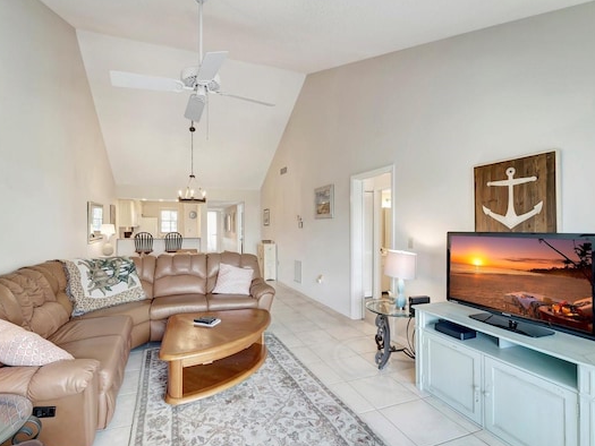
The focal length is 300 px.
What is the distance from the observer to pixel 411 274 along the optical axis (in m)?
2.90

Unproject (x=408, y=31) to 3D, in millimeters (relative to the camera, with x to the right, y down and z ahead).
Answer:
(996, -1747, 2869)

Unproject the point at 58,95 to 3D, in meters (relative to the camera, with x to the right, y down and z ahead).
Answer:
(-2.80, -1.49, 3.34)

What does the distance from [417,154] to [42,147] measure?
3.90 metres

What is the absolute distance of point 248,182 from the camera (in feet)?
26.5

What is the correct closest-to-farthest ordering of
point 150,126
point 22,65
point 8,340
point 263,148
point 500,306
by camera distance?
point 8,340
point 500,306
point 22,65
point 150,126
point 263,148

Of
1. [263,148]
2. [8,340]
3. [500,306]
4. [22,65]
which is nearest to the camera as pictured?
[8,340]

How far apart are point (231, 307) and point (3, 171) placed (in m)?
2.46

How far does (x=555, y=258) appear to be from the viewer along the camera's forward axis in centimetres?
190

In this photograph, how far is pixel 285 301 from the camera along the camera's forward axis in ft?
17.4

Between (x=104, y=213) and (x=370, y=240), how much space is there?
195 inches

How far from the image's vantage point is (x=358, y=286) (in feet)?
14.1

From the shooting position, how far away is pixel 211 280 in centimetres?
399

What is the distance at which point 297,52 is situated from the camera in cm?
377

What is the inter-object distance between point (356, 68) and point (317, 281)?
10.8 feet

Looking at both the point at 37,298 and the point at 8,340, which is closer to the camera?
the point at 8,340

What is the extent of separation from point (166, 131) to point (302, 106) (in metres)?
2.71

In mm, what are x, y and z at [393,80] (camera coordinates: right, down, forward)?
(1071, -1607, 3540)

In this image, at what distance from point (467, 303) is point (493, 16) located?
7.20ft

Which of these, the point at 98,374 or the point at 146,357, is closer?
the point at 98,374

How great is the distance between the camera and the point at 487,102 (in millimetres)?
2606

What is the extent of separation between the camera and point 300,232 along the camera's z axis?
5838 millimetres

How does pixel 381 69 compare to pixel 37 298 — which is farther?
pixel 381 69
